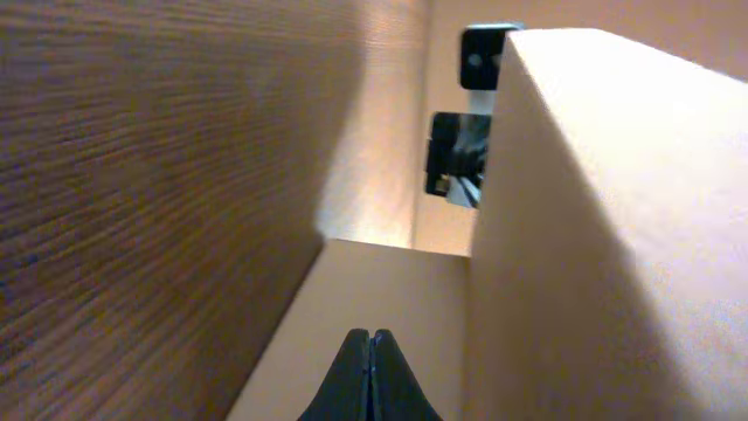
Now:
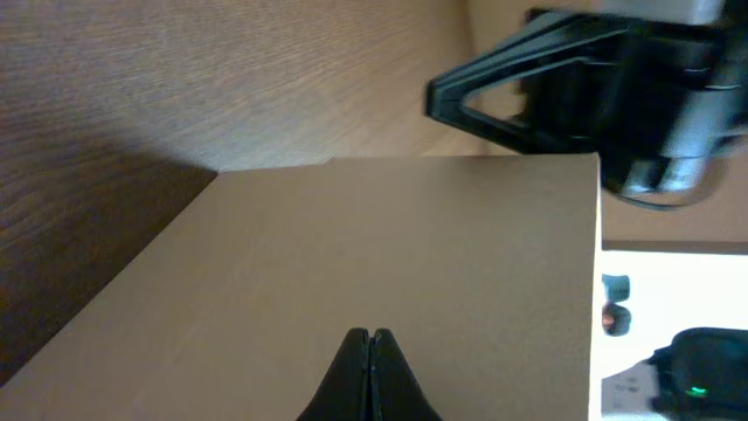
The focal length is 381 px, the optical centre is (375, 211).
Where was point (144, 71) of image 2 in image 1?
[310, 134]
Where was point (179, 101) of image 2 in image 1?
[319, 165]
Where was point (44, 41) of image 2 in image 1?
[276, 98]
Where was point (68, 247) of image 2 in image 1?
[248, 319]
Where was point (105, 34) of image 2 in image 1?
[301, 95]
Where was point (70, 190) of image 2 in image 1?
[259, 255]
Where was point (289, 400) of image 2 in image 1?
out of view
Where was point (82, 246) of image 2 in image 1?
[254, 318]
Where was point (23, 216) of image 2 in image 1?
[233, 286]
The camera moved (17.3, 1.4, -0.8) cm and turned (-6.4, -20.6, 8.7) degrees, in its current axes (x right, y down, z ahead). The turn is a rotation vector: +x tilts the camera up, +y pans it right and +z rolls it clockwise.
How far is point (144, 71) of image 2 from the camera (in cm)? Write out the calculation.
In image 1: (310, 134)
Lens distortion: small
Corrected for the turn = (310, 134) rotated by (6.4, 20.6, -8.7) degrees = (434, 89)
Shift in x = 434 - 144 = 290 px
Pixels from centre = 434 - 375 = 59 px
Depth = (focal length × move right - pixels from centre × move ahead) / shift = (381 × 17.3 - 59 × (-0.8)) / 290 = (6591.3 - (-47.2)) / 290 = 6638.5 / 290 = 22.9 cm
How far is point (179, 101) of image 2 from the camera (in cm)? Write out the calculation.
In image 1: (319, 165)
Lens distortion: small
Corrected for the turn = (319, 165) rotated by (6.4, 20.6, -8.7) degrees = (448, 119)
Shift in x = 448 - 179 = 269 px
Pixels from centre = 448 - 375 = 73 px
Depth = (focal length × move right - pixels from centre × move ahead) / shift = (381 × 17.3 - 73 × (-0.8)) / 269 = (6591.3 - (-58.4)) / 269 = 6649.7 / 269 = 24.7 cm
